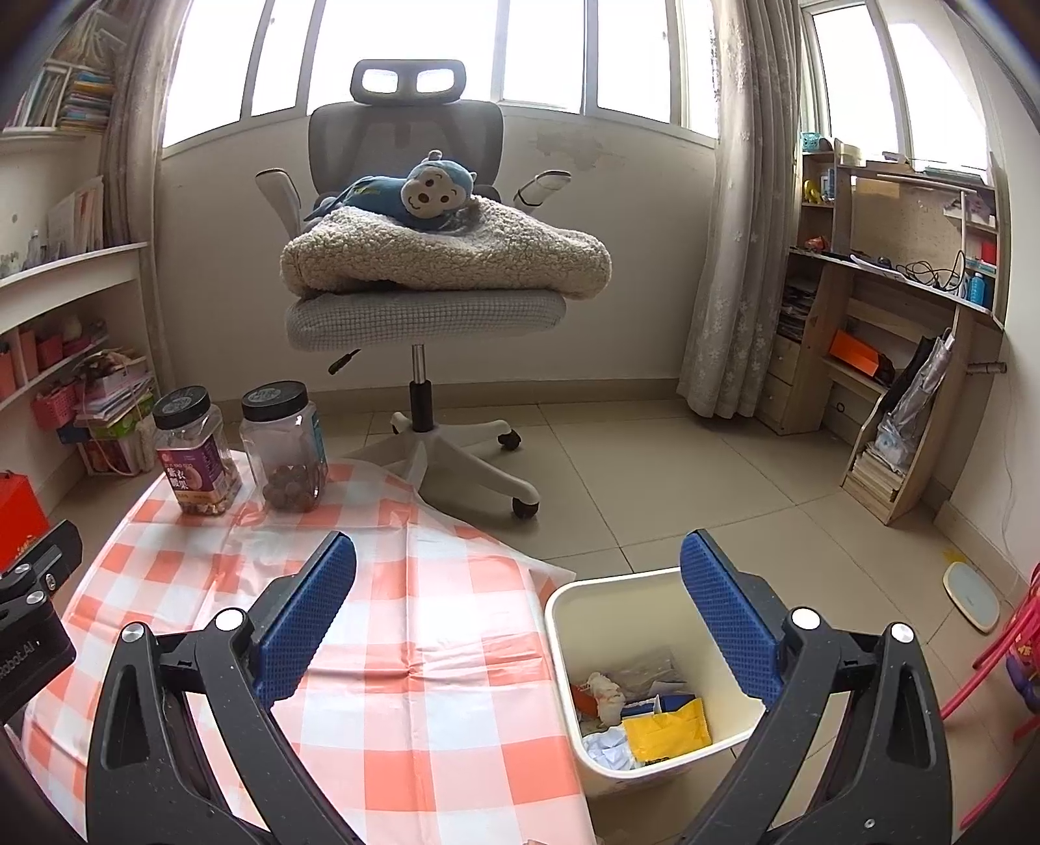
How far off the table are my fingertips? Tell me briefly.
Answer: The drop is 24.6 centimetres.
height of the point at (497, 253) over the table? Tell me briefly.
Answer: It's 30.9 centimetres up.
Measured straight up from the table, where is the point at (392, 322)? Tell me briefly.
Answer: It's 21.6 centimetres up.
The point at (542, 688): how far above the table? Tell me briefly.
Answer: It's 0.0 centimetres up.
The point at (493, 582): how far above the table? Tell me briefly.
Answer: It's 0.0 centimetres up.
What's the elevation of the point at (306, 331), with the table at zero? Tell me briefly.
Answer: It's 21.6 centimetres up.
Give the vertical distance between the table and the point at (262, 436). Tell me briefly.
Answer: Its height is 11.6 centimetres.
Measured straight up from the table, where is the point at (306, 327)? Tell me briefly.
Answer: It's 22.1 centimetres up.
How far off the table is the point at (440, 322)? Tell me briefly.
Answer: It's 20.9 centimetres up.
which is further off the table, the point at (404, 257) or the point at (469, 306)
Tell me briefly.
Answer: The point at (404, 257) is higher.
